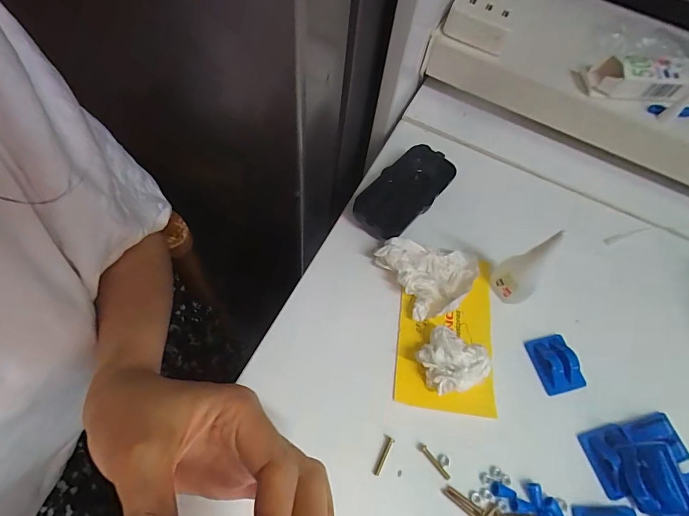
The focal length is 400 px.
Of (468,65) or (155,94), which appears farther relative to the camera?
(155,94)

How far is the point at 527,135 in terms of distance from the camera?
0.434 m

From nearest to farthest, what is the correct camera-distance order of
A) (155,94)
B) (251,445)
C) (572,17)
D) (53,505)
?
(251,445) → (53,505) → (572,17) → (155,94)

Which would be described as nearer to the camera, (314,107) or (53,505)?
(53,505)

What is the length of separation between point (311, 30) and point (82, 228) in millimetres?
282

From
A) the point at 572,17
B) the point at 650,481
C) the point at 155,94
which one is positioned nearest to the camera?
the point at 650,481

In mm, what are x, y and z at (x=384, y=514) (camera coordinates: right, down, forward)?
(27, 171, 265)

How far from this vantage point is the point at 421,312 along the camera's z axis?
32.3 cm

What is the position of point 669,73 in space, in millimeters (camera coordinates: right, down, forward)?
(302, -171, 371)

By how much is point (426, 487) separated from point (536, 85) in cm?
38.6

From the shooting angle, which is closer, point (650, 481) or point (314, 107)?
point (650, 481)

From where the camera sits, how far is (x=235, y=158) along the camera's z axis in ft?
1.708

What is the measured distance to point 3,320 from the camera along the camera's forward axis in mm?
218

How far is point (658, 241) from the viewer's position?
382 mm

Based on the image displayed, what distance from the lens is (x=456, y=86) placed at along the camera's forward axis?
17.35 inches

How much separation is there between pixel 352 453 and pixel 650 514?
0.205 metres

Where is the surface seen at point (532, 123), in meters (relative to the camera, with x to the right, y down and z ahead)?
(0.200, -0.144, 0.427)

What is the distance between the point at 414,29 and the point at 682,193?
0.312 metres

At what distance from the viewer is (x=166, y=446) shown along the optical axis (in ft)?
0.563

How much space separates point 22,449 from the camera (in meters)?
0.258

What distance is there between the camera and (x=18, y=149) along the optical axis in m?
0.222

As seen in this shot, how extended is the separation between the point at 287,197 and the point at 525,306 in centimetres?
34.1

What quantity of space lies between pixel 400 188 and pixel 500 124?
0.149 metres
